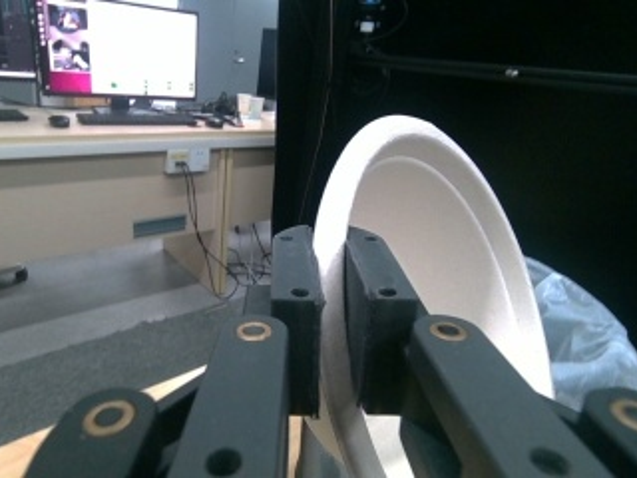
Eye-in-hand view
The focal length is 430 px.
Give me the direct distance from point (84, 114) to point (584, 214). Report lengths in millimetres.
1604 millimetres.
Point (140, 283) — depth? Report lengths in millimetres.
1914 millimetres.
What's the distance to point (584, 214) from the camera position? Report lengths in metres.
1.096 metres.
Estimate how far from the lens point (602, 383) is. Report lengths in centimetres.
26.5 centimetres.
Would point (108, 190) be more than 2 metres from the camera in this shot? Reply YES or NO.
NO.
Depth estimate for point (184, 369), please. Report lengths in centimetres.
143.7 centimetres.
